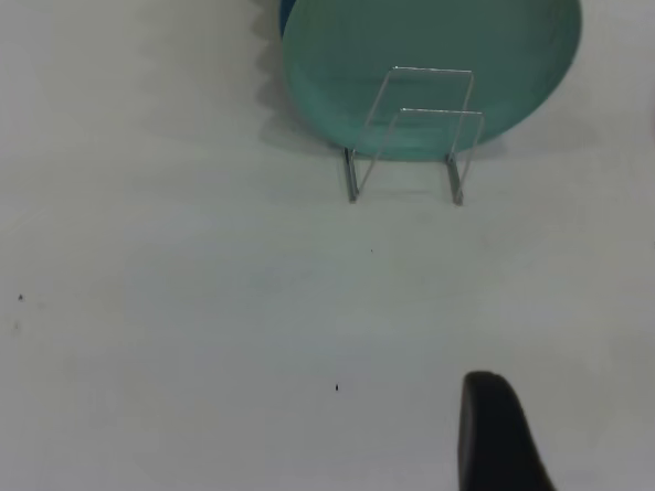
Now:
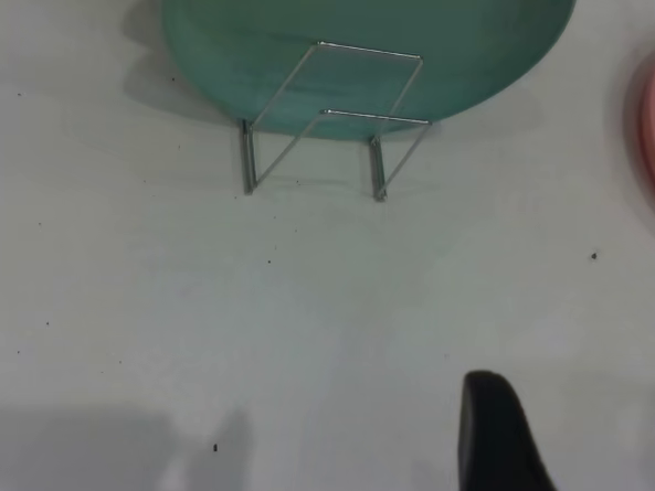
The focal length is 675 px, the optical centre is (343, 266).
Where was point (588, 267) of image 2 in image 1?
[653, 251]
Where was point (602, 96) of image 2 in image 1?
[650, 118]
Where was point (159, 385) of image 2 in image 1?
[290, 340]
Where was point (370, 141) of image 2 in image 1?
[447, 160]
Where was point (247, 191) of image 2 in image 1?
[351, 201]
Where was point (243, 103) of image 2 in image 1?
[344, 134]
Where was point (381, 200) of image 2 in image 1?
[459, 204]
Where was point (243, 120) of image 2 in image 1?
[345, 150]
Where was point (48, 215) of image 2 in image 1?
[208, 222]
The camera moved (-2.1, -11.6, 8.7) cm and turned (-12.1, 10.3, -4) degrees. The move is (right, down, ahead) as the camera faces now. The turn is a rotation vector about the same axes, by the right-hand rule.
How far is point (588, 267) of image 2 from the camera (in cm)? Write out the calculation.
Same point in image 1: (653, 251)
Lens distortion: small
Without the rotation = (653, 251) rotated by (12.1, -10.3, 4) degrees = (526, 128)
Shift in y = 128 - 267 = -139 px
Pixels from centre = 128 - 266 = -138 px
Depth = (focal length · move down - pixels from centre · move ahead) / shift = (675 · (-11.6) - (-138) · 8.7) / (-139) = (-7830 - (-1200.6)) / (-139) = -6629.4 / (-139) = 47.7 cm
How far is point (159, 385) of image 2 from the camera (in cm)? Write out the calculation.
Same point in image 1: (290, 340)
Lens distortion: small
Without the rotation = (290, 340) rotated by (12.1, -10.3, 4) degrees = (164, 188)
Shift in y = 188 - 385 = -197 px
Pixels from centre = 188 - 266 = -78 px
Depth = (focal length · move down - pixels from centre · move ahead) / shift = (675 · (-11.6) - (-78) · 8.7) / (-197) = (-7830 - (-678.6)) / (-197) = -7151.4 / (-197) = 36.3 cm
